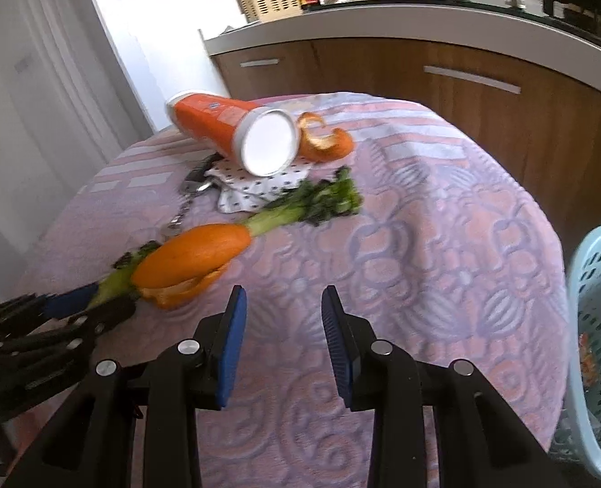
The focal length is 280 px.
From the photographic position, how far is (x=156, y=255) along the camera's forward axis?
162 mm

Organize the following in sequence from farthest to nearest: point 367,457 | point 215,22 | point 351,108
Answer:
point 215,22 > point 351,108 > point 367,457

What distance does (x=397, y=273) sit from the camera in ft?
0.494

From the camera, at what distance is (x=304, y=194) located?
18.2 cm

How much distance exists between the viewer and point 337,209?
0.178m

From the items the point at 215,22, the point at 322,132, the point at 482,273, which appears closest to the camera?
the point at 482,273

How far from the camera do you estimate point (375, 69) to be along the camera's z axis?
1.222 ft

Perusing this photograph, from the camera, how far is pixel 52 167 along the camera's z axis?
0.680 meters

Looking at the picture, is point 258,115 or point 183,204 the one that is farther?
point 183,204

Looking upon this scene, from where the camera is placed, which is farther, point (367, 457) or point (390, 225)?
point (390, 225)

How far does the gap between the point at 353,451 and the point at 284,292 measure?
0.097m

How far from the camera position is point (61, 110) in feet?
1.998

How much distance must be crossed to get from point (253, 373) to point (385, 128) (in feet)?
0.748

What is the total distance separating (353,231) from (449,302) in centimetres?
7.7

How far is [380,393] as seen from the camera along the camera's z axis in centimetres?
6.4

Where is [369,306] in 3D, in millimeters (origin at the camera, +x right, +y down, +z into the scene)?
(37, 33, 144)

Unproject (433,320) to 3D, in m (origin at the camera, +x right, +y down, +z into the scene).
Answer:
(0.068, 0.040, 0.127)

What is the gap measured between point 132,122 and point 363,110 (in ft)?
3.048

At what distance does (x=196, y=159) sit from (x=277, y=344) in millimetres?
231

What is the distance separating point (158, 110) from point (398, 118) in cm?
64.6

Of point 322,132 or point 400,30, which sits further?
point 400,30

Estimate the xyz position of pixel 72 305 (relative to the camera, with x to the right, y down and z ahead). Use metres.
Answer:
(-0.172, 0.050, 0.155)

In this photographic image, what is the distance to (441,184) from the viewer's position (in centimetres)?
18.0
